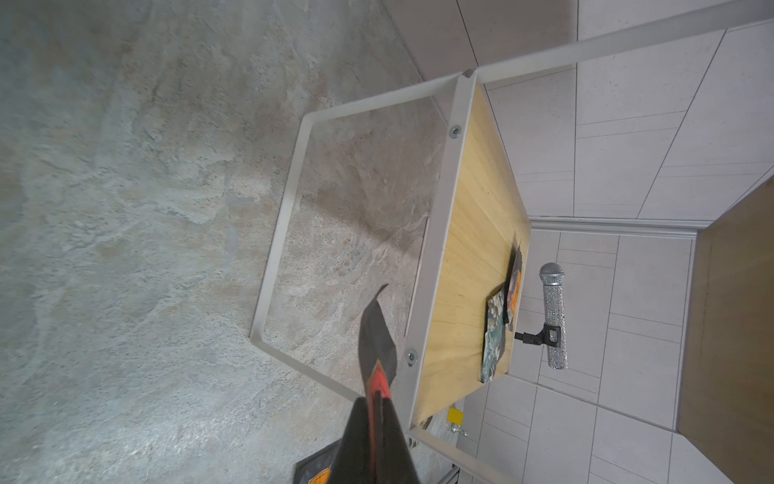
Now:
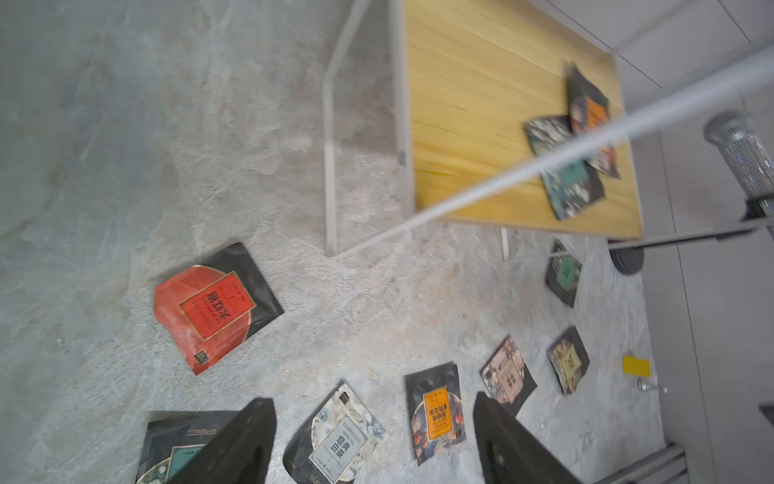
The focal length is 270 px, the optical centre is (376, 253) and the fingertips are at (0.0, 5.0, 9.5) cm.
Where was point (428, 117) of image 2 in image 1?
[442, 312]
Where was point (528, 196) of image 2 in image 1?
[473, 367]
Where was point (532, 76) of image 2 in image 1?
[499, 251]
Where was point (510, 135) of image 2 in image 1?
[478, 313]
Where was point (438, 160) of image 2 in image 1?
[438, 358]
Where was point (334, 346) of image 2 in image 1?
[230, 448]
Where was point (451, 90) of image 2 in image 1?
[461, 278]
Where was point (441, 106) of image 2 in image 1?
[452, 297]
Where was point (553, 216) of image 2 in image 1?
[480, 381]
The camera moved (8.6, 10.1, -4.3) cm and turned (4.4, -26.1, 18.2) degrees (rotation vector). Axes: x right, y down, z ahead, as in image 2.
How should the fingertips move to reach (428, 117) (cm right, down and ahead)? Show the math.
Match in image 1: (442, 312)
Lens distortion: small
With the camera's turn undone = (442, 312) rotated by (-4.4, 26.1, -18.2) degrees = (629, 300)
Parallax in x = 629 - 428 = 201 px
Pixels from centre = 629 - 376 = 253 px
Depth = (focal length × move right - pixels from centre × move ahead) / parallax = (270 × 8.6 - 253 × (-4.3)) / 201 = (2322 - (-1087.9)) / 201 = 3409.9 / 201 = 17.0 cm
Right of the camera ≈ 3.3 cm
Down from the camera ≈ -8.1 cm
Offset = (right, down, depth) - fingertips = (3.3, -8.1, 17.0) - (0.0, 5.0, 9.5) = (3.3, -13.1, 7.5) cm
Would the fingertips close on that exact spot? no
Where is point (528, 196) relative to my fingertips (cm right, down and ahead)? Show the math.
Match in image 1: (473, 367)
Lens distortion: small
With the camera's turn undone = (473, 367) rotated by (-4.4, 26.1, -18.2) degrees = (719, 367)
Parallax in x = 719 - 528 = 191 px
Pixels from centre = 719 - 376 = 343 px
Depth = (focal length × move right - pixels from centre × move ahead) / parallax = (270 × 8.6 - 343 × (-4.3)) / 191 = (2322 - (-1474.9)) / 191 = 3796.9 / 191 = 19.9 cm
Right of the camera ≈ 11.3 cm
Down from the camera ≈ -4.0 cm
Offset = (right, down, depth) - fingertips = (11.3, -4.0, 19.9) - (0.0, 5.0, 9.5) = (11.3, -9.0, 10.4) cm
Would the fingertips close on that exact spot? no
